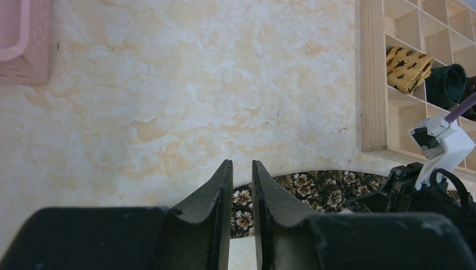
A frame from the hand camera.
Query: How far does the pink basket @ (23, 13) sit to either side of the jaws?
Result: left by 0.173 m
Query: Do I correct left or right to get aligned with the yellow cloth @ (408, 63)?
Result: right
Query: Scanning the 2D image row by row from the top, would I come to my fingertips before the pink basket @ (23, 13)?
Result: no
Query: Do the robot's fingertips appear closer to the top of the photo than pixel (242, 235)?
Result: yes
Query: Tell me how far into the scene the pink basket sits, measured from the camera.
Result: approximately 0.190 m
